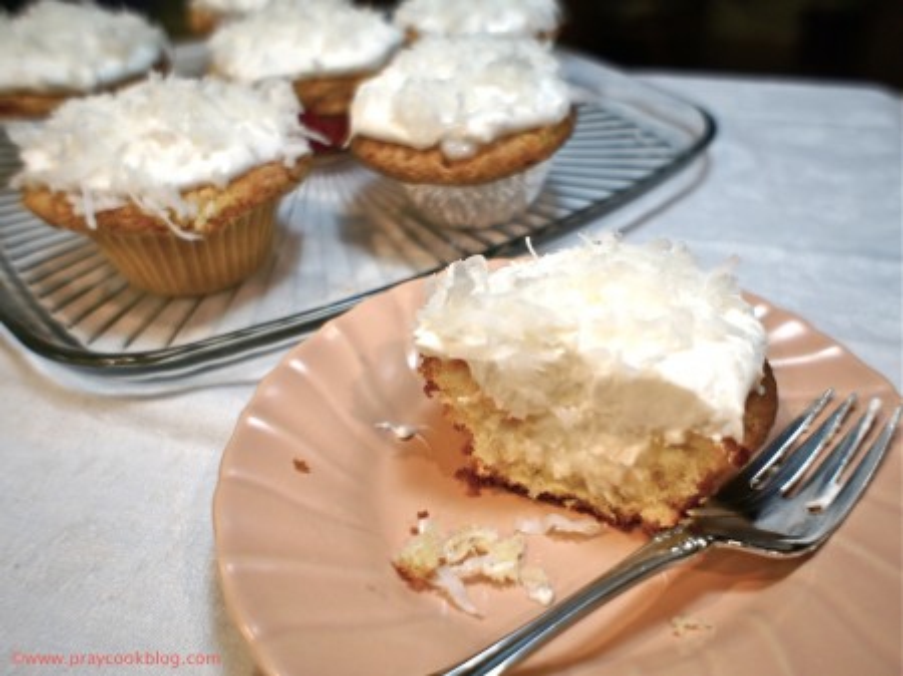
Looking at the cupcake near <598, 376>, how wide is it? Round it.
0.08 m
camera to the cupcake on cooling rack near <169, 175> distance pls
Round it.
0.30 m
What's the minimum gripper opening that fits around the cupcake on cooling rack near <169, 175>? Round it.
0.08 m
